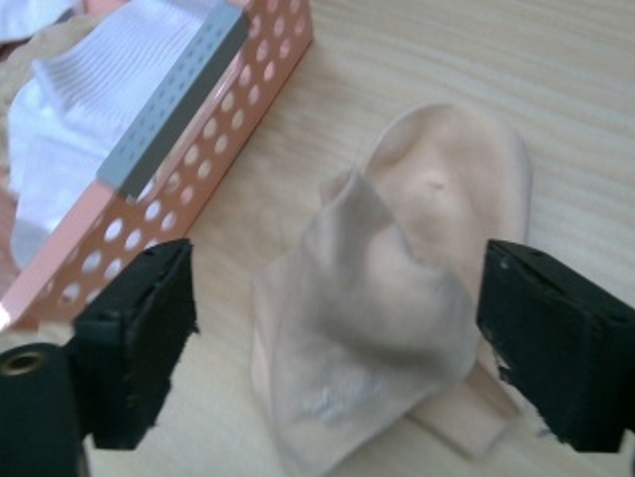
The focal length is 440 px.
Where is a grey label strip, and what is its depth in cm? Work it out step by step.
Location: (149, 139)
Edge pixels: (158, 86), (194, 111)
Span in pixels = √((194 − 158)² + (111 − 86)²) = 44 px
Physical span ≈ 1.4 cm
Distance from the camera = focal length × physical span ÷ span in pixels = 440 × 1.4 ÷ 44 = 14.0 cm
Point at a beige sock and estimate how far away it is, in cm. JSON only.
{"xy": [367, 337], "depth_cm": 14.1}
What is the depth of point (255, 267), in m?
0.213
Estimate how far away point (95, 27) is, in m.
0.249
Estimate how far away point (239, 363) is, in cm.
20.2
